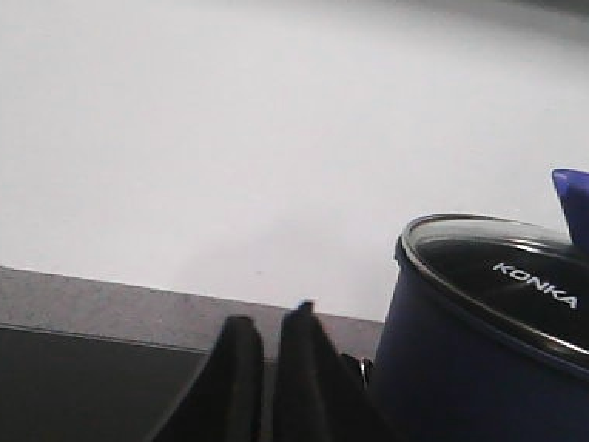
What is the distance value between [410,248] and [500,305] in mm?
58

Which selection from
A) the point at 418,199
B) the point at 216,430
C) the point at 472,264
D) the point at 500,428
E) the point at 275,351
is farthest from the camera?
the point at 418,199

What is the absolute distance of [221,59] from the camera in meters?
0.54

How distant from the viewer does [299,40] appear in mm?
545

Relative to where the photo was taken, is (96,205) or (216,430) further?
(96,205)

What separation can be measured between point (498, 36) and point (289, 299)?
260mm

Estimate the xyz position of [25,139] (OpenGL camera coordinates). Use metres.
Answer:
(-0.190, 0.058, -0.530)

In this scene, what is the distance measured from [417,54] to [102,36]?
23.1 centimetres

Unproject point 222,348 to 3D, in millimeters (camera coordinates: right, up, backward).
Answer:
(-9, -16, -99)

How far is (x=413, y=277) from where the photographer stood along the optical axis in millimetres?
319

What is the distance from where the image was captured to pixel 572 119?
605 millimetres

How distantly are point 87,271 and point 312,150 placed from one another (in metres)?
0.19

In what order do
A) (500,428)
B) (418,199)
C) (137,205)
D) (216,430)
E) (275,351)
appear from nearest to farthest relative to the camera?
(216,430) → (500,428) → (275,351) → (137,205) → (418,199)

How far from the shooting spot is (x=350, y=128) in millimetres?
574

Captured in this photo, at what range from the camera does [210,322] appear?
1.814 feet

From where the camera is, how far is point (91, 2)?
0.51m

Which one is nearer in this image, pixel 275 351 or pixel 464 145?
pixel 275 351

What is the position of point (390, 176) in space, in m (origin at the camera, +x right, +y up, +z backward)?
(0.075, 0.035, -0.591)

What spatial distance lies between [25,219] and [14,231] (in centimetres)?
1.2

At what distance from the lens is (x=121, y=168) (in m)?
0.55

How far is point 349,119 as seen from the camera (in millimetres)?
571

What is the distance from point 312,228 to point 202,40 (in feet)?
0.55

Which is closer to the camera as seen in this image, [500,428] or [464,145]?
[500,428]
